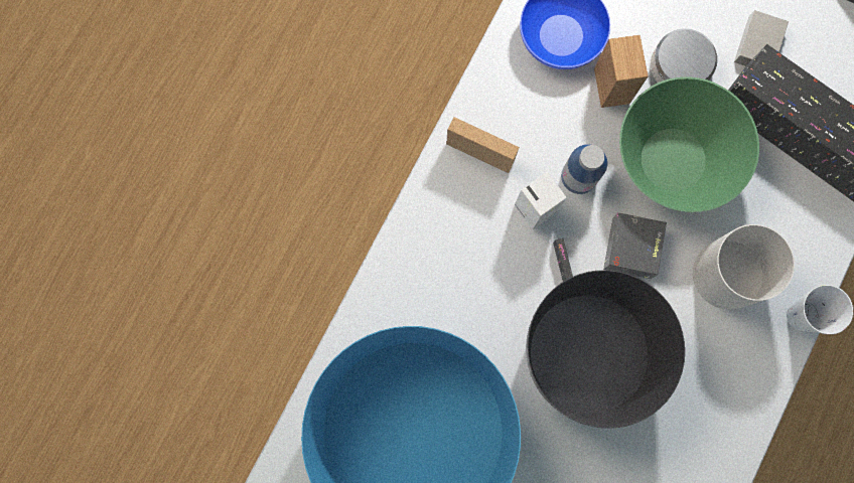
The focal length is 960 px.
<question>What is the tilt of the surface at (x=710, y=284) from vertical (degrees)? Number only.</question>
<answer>0</answer>
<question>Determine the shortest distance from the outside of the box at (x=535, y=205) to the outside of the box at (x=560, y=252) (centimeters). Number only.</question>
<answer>3.0</answer>
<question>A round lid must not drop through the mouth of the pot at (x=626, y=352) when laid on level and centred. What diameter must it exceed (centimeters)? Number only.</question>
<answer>18.6</answer>
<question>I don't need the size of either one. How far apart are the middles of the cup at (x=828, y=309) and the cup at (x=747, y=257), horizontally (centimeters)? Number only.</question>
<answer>10.9</answer>
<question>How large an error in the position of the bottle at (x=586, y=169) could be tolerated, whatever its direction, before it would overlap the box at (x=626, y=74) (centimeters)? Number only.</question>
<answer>7.7</answer>
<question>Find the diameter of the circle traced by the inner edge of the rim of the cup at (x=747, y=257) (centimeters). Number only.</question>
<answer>9.1</answer>
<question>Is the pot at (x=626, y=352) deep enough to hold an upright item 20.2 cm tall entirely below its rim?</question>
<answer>no</answer>
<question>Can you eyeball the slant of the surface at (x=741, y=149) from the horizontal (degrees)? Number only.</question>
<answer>63</answer>
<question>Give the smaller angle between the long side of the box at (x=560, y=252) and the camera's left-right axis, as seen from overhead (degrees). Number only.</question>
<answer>77</answer>
